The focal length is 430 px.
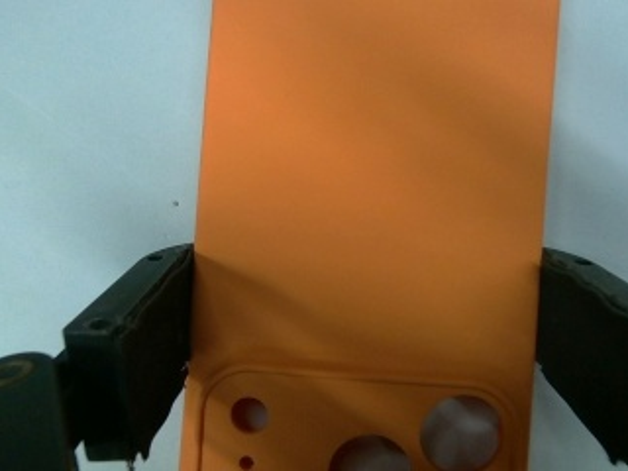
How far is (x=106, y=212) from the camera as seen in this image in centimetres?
10.2

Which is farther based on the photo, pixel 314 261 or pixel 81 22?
pixel 81 22

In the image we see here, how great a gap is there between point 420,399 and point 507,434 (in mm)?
19

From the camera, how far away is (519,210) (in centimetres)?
8.2

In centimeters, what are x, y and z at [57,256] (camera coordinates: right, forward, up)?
(-6.2, 10.3, -0.5)

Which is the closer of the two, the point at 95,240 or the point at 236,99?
the point at 236,99

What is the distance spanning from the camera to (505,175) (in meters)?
0.082

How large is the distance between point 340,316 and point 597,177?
2.81 inches

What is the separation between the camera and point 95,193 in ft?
0.336

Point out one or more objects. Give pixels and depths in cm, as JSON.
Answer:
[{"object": "orange phone case", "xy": [373, 197], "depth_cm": 8.1}]

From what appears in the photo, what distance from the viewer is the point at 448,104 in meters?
0.081

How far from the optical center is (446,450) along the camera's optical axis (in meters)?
0.080

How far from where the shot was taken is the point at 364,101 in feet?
0.266

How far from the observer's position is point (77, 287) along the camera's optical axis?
0.337 feet

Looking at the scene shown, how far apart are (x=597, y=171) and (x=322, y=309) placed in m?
0.074

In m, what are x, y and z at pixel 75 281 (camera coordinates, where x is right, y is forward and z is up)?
(-0.058, 0.103, -0.011)

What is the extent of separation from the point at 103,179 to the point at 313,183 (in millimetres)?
55
